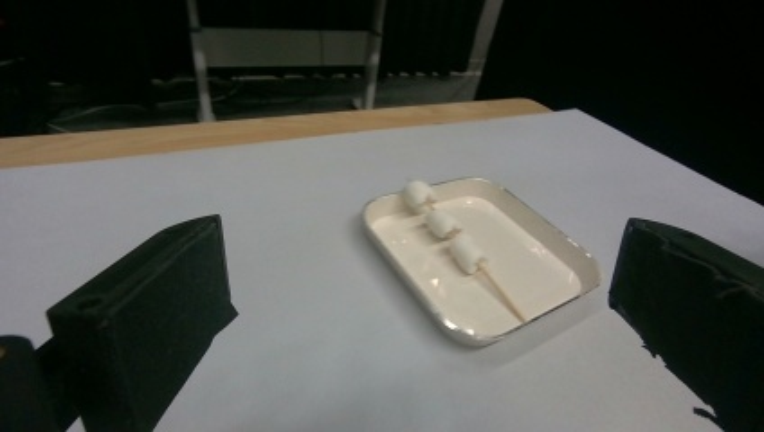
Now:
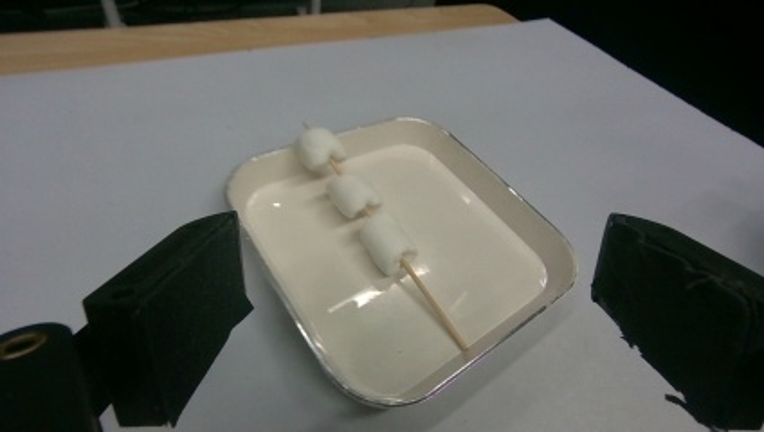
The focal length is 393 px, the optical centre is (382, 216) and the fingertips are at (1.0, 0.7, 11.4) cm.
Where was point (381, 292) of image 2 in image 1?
[465, 285]
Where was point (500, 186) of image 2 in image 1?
[542, 223]
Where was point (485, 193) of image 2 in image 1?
[532, 228]
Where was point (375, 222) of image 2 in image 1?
[460, 239]
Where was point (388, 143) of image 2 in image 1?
[461, 194]
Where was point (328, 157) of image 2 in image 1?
[426, 199]
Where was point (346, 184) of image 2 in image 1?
[440, 215]
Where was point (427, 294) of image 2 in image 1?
[497, 287]
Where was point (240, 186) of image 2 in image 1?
[370, 214]
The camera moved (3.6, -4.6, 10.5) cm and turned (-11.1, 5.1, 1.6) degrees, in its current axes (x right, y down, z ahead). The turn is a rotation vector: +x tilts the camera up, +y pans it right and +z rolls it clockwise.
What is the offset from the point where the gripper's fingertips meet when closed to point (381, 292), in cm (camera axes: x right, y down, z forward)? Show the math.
In image 1: (465, 285)
Lens distortion: small
Without the rotation = (465, 285) rotated by (11.1, -5.1, -1.6) degrees = (429, 206)
Disparity in y = 206 − 292 = -86 px
Pixels from centre = 206 − 216 = -10 px
Depth = (focal length × move down − pixels from centre × move ahead) ÷ disparity = (393 × (-4.6) − (-10) × 10.5) ÷ (-86) = (-1807.8 − (-105)) ÷ (-86) = -1702.8 ÷ (-86) = 19.8 cm
Right of the camera = (x − centre x) × depth ÷ focal length = (381 − 382) × 19.8 ÷ 393 = -0.1 cm
Down from the camera = (y − centre y) × depth ÷ focal length = (292 − 216) × 19.8 ÷ 393 = 3.8 cm
From the fingertips = (right, down, depth) − fingertips = (-0.1, 3.8, 19.8) − (1.0, 0.7, 11.4) = (-1.1, 3.1, 8.4) cm
Would closing now pinch that exact spot? no
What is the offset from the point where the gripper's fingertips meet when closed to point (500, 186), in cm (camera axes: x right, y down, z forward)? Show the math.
In image 1: (542, 223)
Lens distortion: small
Without the rotation = (542, 223) rotated by (11.1, -5.1, -1.6) degrees = (504, 143)
Disparity in y = 143 − 186 = -43 px
Pixels from centre = 143 − 216 = -73 px
Depth = (focal length × move down − pixels from centre × move ahead) ÷ disparity = (393 × (-4.6) − (-73) × 10.5) ÷ (-43) = (-1807.8 − (-766.5)) ÷ (-43) = -1041.3 ÷ (-43) = 24.2 cm
Right of the camera = (x − centre x) × depth ÷ focal length = (500 − 382) × 24.2 ÷ 393 = 7.3 cm
Down from the camera = (y − centre y) × depth ÷ focal length = (186 − 216) × 24.2 ÷ 393 = -1.8 cm
From the fingertips = (right, down, depth) − fingertips = (7.3, -1.8, 24.2) − (1.0, 0.7, 11.4) = (6.3, -2.5, 12.8) cm
Would closing now pinch that exact spot? no
